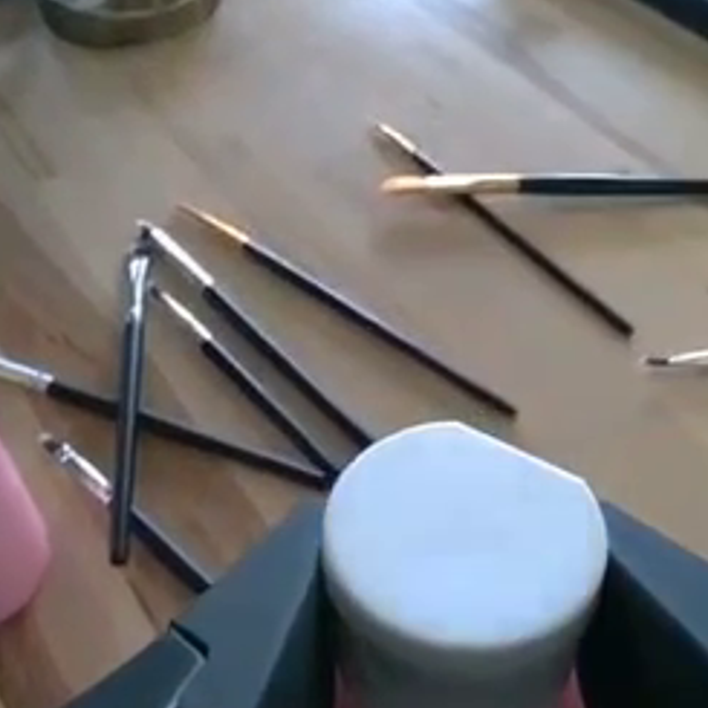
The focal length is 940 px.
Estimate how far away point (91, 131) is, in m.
0.424
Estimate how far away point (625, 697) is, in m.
0.084
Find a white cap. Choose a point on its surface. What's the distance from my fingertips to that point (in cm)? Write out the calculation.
Where the fingertips would meet: pixel (465, 535), depth ≈ 10.9 cm
White cap: pixel (460, 524), depth ≈ 8.7 cm
Ahead = object depth - fingertip depth = 8.7 - 10.9 = -2.2 cm
Right of the fingertips ≈ -0.3 cm
Down from the fingertips ≈ -0.5 cm
Total distance = √(ahead² + right² + down²) = √((-2.2)² + (-0.3)² + (-0.5)²) = 2.3 cm
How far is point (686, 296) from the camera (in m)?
0.348
